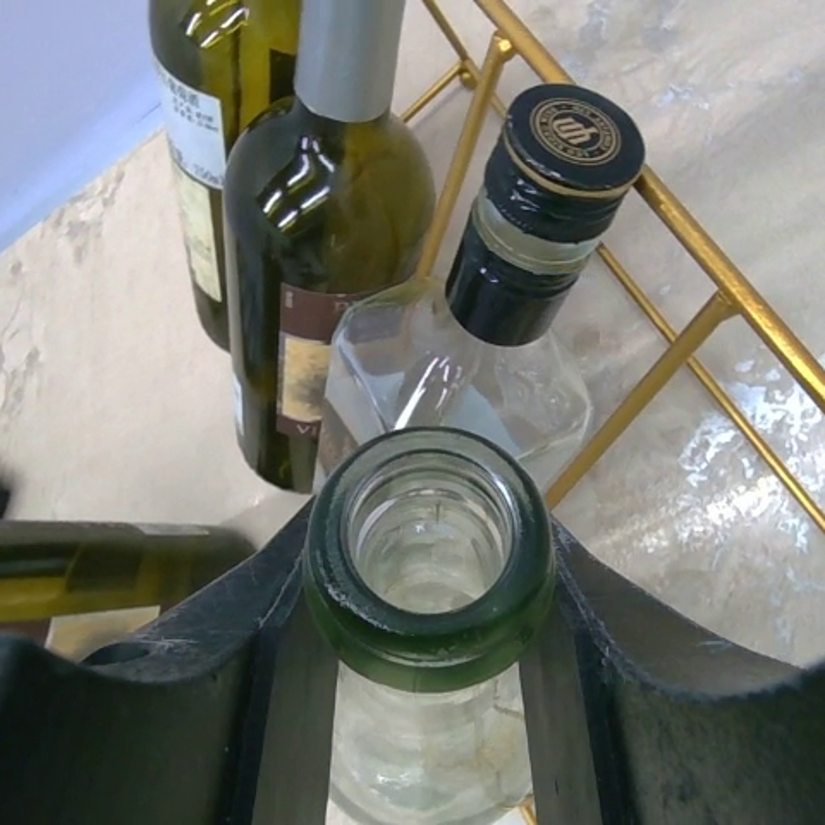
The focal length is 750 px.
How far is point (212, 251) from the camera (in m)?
0.344
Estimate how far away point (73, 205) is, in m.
0.564
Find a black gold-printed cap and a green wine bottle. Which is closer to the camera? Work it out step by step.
Black gold-printed cap: pixel (566, 158), depth ≈ 14.0 cm
Green wine bottle: pixel (329, 176), depth ≈ 23.4 cm
Compare the depths: 14.0 < 23.4
Closer: black gold-printed cap
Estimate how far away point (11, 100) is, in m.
0.516
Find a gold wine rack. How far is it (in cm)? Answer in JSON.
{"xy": [734, 301], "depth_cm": 14.6}
